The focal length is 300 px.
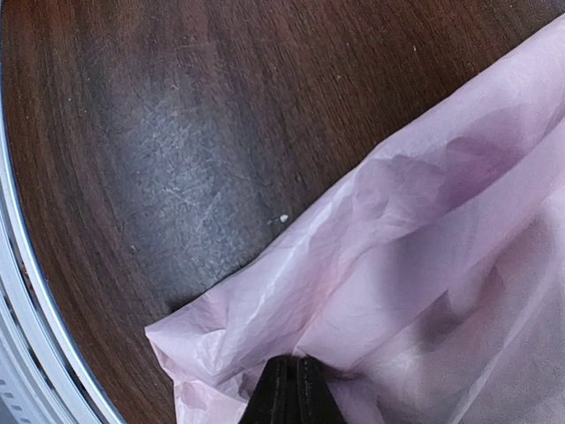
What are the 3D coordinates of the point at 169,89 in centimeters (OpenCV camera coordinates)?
(-4.3, -4.4, 9.8)

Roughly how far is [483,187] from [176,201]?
10.9cm

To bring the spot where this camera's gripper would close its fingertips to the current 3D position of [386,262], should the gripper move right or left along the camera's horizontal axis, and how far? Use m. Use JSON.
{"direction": "right", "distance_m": 0.030}

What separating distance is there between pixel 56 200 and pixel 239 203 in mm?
86

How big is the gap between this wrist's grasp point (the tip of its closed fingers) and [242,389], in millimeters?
21

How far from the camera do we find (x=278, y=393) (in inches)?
2.76

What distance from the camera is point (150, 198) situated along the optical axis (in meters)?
0.10

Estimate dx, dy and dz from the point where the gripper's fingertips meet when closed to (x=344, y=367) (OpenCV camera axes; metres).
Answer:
(0.019, 0.001, 0.003)

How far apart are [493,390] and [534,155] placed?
0.325 ft

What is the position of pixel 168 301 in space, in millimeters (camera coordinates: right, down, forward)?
(-46, 35, 105)

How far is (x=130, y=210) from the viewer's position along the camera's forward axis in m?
0.10

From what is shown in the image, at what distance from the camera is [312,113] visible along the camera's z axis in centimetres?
9.6

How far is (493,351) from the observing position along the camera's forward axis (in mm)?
93

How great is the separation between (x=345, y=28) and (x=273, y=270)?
8.8cm

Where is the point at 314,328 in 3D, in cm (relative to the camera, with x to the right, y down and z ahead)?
(0.9, 3.9, 9.4)

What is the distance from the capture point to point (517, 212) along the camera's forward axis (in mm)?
87

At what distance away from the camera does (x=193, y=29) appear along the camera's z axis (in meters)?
0.10

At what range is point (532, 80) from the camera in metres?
0.08

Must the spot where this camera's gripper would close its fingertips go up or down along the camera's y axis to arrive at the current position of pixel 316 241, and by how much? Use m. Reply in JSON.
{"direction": "up", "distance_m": 0.045}

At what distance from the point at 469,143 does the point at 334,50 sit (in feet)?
0.18

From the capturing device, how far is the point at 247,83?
0.10 m

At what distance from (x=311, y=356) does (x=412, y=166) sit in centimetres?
6.9
